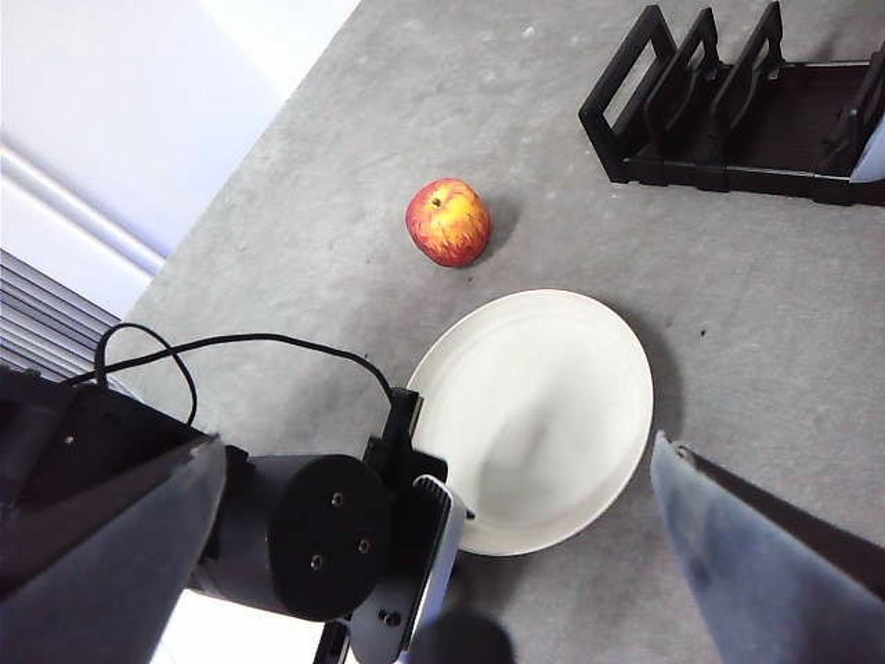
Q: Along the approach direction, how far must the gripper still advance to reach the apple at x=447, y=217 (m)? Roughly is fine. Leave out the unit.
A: 0.41
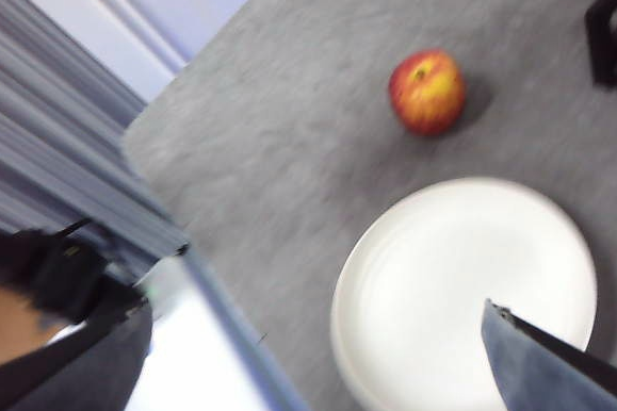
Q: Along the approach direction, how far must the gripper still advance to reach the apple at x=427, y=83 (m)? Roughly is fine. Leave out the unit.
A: 0.34
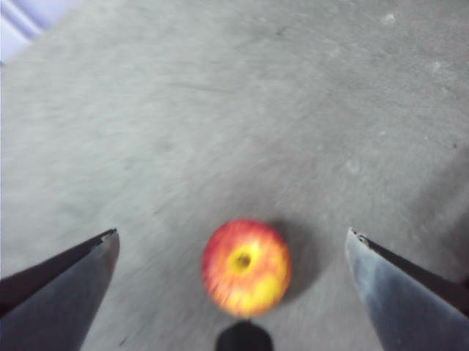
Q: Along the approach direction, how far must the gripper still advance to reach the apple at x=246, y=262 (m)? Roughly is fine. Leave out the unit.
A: 0.09
